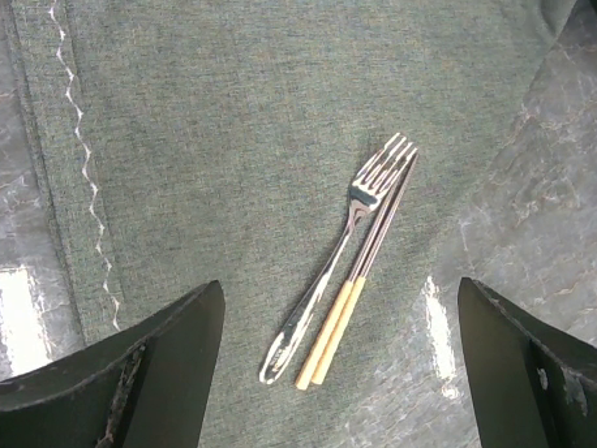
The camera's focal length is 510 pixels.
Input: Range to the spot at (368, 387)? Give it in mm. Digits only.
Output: 370
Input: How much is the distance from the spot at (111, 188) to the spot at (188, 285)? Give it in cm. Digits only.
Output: 7.4
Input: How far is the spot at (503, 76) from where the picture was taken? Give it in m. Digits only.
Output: 0.422
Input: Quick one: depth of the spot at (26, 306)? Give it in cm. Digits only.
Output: 29.5
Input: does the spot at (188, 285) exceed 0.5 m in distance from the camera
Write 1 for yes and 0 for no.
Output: 0
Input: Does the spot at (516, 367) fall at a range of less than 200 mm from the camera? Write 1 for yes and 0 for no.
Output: 1
